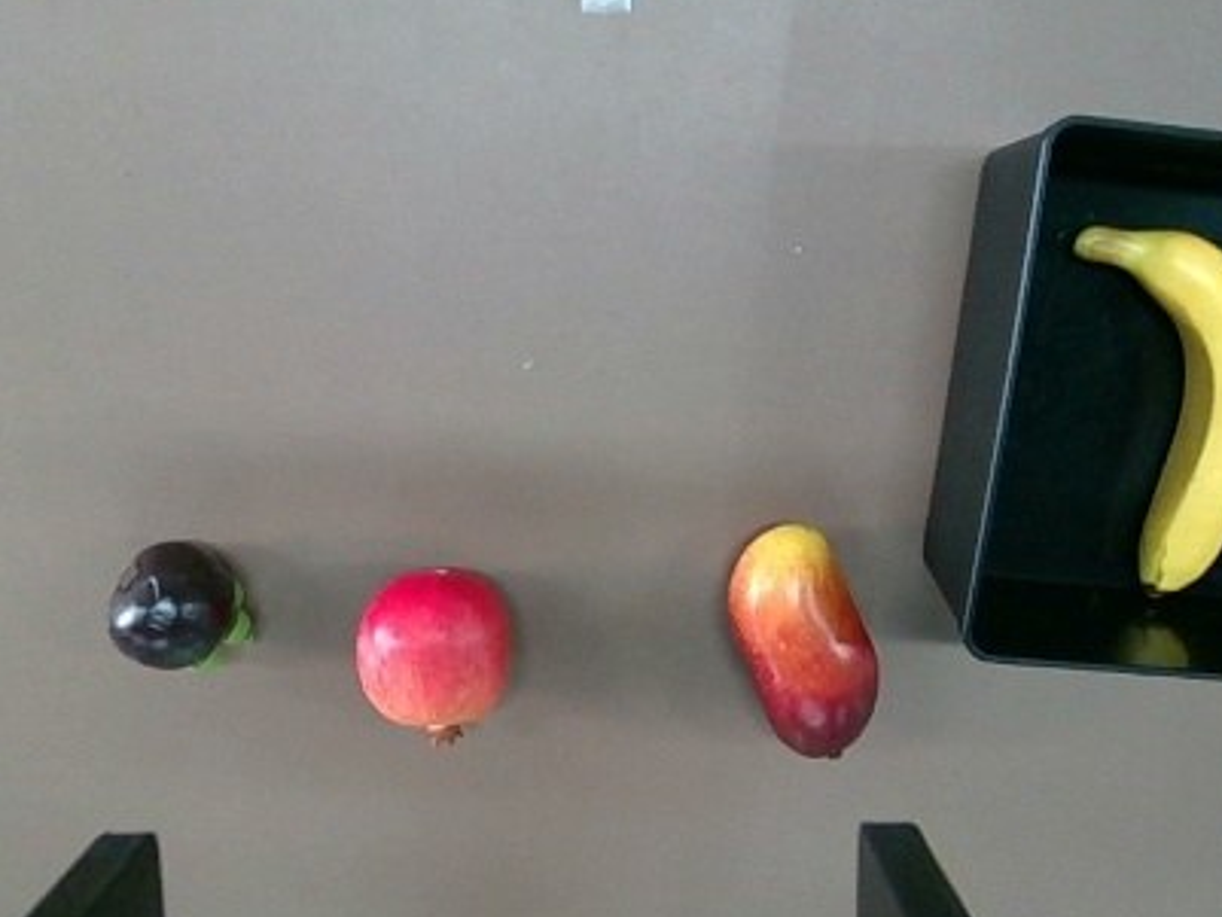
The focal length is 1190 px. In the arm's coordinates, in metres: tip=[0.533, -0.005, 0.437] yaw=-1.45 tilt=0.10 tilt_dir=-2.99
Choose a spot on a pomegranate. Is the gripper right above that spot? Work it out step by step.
Pomegranate: at (437, 623)
Going straight down, the gripper lands at: (567, 366)
Offset right in the image ≈ -0.064 m
Offset up in the image ≈ -0.114 m
Image right, in the arm's axes = (cos(yaw), sin(yaw)) = (cos(-1.45), sin(-1.45)) = (0.121, -0.993)
Image up, in the arm's axes = (-sin(yaw), cos(yaw)) = (0.993, 0.121)
Move = offset right · image right + offset up · image up = -0.064 · (0.121, -0.993) + (-0.114) · (0.993, 0.121) = (-0.121, 0.050) m
Goal = tip + move = (0.533, -0.005) + (-0.121, 0.050) = (0.412, 0.045) m
Length of the move = √((-0.121)² + 0.050²) = 0.131 m
Lined up (within 0.02 m)? 0.131 ≥ 0.02, so no
